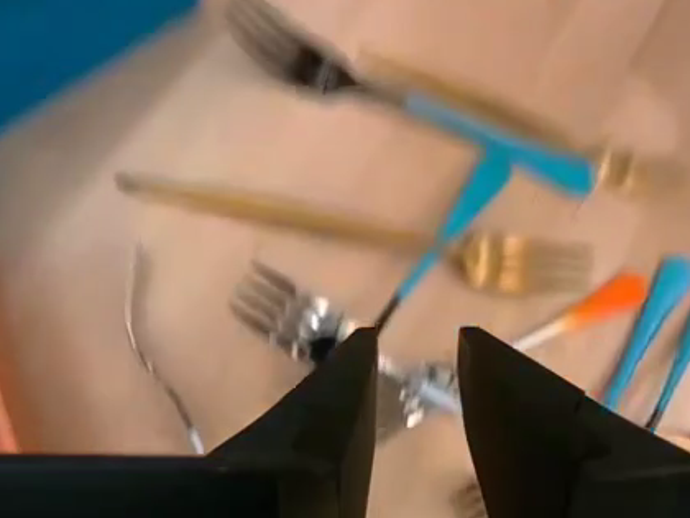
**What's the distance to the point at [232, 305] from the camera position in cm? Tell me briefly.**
About 23.2cm from the camera.

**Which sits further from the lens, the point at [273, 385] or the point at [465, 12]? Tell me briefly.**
Farther: the point at [465, 12]

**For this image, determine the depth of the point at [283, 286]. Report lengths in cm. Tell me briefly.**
Looks like 23.8cm.

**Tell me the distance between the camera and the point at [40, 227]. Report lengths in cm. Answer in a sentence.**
Its depth is about 22.1cm.

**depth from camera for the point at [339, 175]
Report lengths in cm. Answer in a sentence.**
That's 25.2cm.

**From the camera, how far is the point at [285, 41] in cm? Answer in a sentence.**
I'd say 25.6cm.

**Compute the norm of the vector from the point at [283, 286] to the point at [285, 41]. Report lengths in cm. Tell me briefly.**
Approximately 11.8cm.

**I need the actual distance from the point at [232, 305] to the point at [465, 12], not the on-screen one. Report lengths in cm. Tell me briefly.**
Around 19.7cm, point to point.

